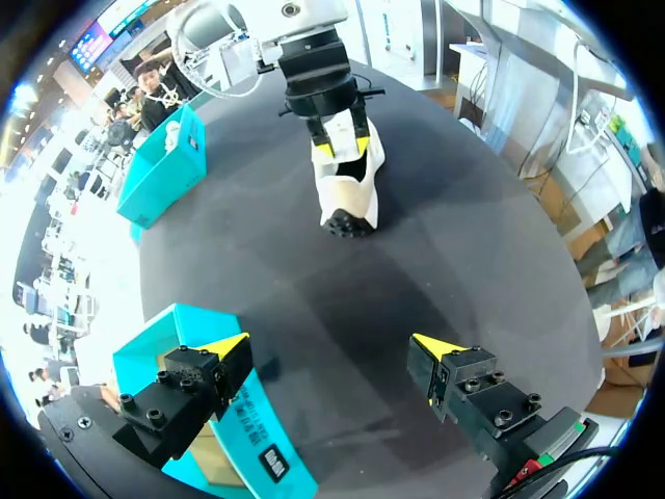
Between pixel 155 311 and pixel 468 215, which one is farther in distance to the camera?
pixel 155 311

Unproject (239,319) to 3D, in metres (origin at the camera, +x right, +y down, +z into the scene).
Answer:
(-0.163, 0.117, 0.359)

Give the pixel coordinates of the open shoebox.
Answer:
[244, 441]

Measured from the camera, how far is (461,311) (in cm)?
28.4

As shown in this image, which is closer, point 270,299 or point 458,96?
point 270,299

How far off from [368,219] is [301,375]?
0.863ft

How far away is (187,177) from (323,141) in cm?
44.1

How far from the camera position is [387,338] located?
299mm

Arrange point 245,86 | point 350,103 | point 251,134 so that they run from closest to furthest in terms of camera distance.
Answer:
point 350,103, point 251,134, point 245,86

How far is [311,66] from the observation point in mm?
160

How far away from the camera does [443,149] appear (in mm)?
384

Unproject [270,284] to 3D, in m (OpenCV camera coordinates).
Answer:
(-0.104, 0.051, 0.368)

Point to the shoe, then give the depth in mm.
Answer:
(351, 191), 284 mm

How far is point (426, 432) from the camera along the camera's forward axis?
23.0 cm

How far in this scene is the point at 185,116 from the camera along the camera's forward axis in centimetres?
49.4

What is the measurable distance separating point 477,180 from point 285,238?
39.1 centimetres

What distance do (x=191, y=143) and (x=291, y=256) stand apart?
48.2 centimetres

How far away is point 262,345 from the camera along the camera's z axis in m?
0.334

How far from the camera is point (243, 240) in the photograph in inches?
16.20
